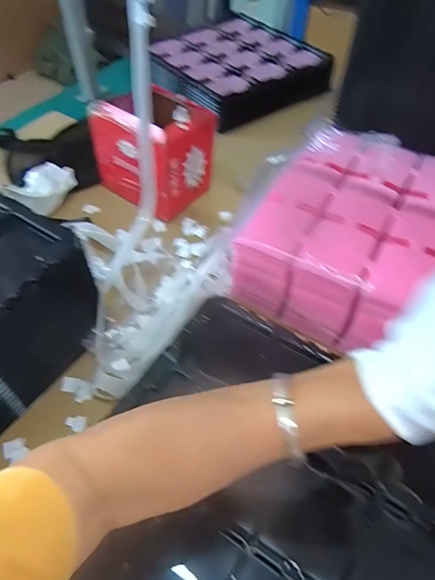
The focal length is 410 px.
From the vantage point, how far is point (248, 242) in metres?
0.48

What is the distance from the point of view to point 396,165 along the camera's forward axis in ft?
1.83

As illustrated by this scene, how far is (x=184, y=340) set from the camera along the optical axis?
19.75 inches

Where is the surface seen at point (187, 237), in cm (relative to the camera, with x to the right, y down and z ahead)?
(-4.8, -8.4, 65.5)

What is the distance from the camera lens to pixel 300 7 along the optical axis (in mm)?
1562

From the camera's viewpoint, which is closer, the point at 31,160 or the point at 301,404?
the point at 301,404

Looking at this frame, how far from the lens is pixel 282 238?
0.49 meters

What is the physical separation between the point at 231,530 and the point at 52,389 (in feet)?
0.85

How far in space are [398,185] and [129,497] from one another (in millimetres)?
494

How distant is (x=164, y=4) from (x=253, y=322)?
6.267 ft

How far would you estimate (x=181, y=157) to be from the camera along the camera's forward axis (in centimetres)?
60.7

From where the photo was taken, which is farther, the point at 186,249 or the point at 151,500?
the point at 186,249

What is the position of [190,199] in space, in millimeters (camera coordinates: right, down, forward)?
(-46, -150, 678)

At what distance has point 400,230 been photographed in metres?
0.49

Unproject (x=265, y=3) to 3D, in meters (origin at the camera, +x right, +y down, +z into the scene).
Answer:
(0.207, -1.234, 1.755)

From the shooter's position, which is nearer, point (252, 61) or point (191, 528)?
point (191, 528)

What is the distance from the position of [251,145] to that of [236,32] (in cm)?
29.4

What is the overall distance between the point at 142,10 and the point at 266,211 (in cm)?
24.9

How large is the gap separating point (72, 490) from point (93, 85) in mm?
886

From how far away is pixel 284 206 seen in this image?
20.51 inches

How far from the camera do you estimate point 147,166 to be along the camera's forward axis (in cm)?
52.4

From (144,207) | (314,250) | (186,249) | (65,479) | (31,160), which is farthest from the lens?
(31,160)

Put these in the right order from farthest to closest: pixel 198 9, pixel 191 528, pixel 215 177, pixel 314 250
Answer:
pixel 198 9 → pixel 215 177 → pixel 314 250 → pixel 191 528
